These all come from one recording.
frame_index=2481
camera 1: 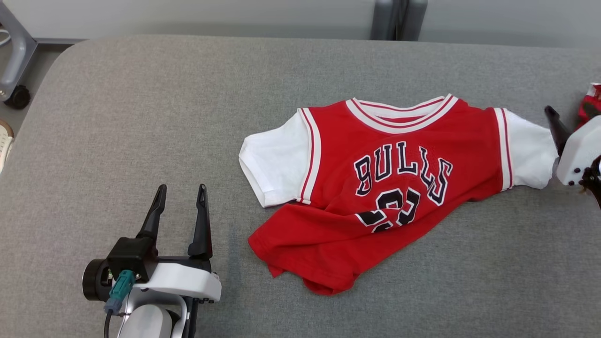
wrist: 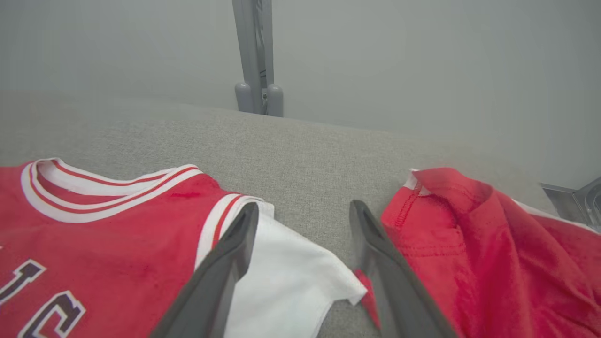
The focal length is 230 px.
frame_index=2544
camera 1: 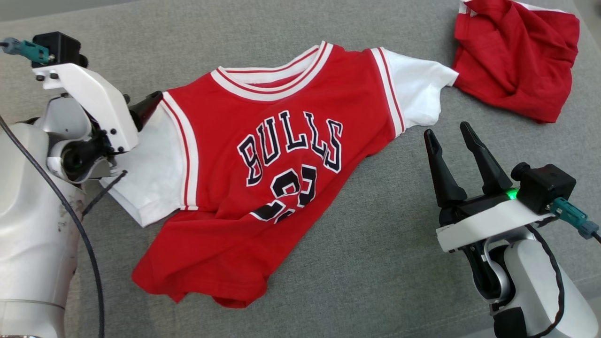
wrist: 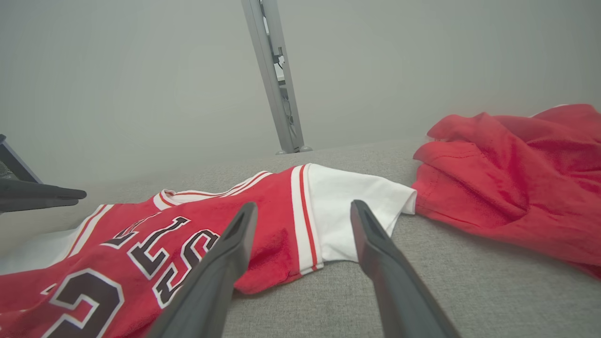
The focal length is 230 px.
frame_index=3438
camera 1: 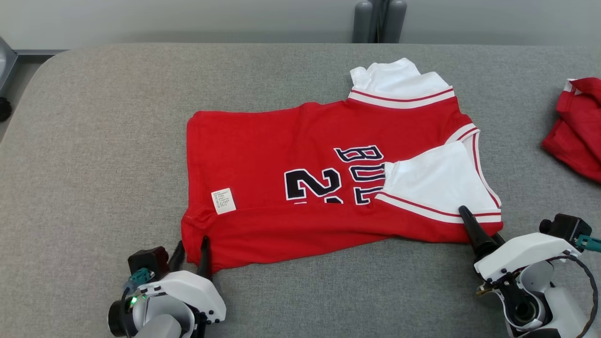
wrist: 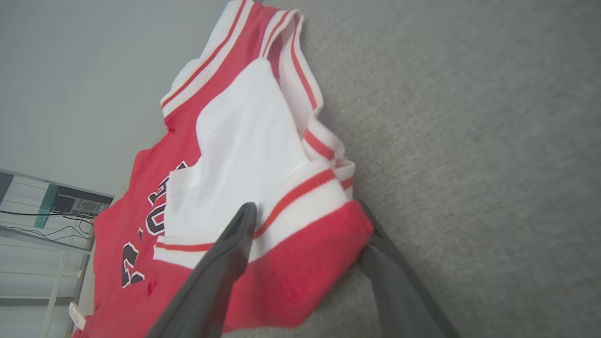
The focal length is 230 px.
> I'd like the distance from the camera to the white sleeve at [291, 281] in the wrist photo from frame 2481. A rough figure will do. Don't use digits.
One hundred sixty-five millimetres
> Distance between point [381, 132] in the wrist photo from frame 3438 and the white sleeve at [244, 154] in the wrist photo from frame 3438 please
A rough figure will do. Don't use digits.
Seventy-seven millimetres
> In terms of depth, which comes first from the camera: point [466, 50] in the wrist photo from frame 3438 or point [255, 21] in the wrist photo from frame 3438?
Point [466, 50] in the wrist photo from frame 3438
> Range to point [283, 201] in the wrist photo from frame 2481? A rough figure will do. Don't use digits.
Two hundred twenty millimetres
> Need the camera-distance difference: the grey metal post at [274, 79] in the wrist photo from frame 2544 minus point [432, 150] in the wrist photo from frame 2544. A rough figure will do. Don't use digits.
Three hundred sixty-one millimetres
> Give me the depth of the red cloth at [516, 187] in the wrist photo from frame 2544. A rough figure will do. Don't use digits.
One hundred eighty-two millimetres
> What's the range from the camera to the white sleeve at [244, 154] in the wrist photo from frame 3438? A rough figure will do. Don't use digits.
One hundred thirty-four millimetres
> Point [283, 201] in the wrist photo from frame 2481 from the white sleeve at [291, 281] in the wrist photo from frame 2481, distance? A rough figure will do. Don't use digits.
Seventy-five millimetres
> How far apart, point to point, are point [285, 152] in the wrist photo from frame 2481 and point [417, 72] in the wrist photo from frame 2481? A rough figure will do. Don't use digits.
Three hundred forty-four millimetres
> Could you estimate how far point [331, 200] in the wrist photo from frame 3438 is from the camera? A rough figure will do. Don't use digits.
Seventy-three millimetres
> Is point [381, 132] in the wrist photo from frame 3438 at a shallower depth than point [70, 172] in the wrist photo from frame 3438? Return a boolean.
True
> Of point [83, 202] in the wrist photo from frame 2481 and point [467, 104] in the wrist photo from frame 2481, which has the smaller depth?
Point [83, 202] in the wrist photo from frame 2481
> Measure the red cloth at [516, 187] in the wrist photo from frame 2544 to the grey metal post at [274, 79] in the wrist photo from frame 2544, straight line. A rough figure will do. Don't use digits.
Five hundred thirteen millimetres
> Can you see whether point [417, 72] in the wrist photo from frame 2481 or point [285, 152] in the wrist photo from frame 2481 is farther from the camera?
Point [417, 72] in the wrist photo from frame 2481
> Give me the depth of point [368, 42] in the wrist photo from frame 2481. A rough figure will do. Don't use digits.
Four hundred fifteen millimetres
